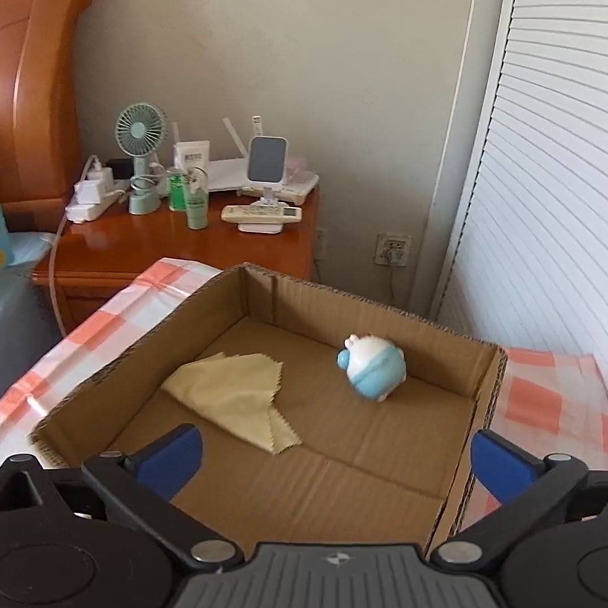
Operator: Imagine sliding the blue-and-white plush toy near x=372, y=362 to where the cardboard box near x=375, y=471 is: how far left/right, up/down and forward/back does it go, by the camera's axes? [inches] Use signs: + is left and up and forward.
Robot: [+0.0, -3.0, -1.4]
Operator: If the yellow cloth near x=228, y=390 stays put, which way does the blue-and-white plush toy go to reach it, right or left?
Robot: left
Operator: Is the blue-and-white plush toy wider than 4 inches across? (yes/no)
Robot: no
